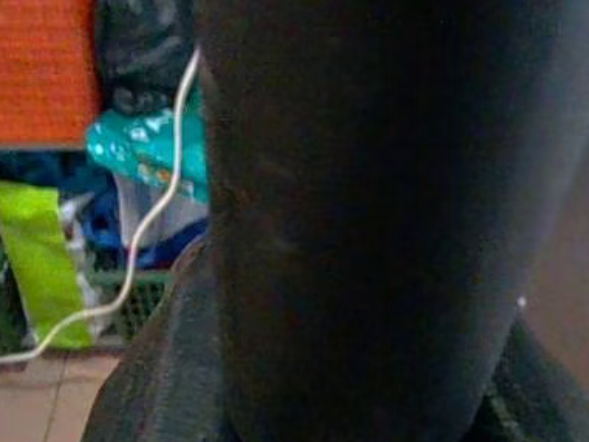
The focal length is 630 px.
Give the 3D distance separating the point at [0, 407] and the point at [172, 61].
65.0 centimetres
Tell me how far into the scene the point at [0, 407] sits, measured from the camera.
99.8 centimetres
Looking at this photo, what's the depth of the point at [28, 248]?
89.0 centimetres
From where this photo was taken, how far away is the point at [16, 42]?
65.2 centimetres
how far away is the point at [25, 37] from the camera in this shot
64.9 centimetres
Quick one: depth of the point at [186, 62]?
73.9 centimetres
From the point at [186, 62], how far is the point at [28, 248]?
37.4 centimetres
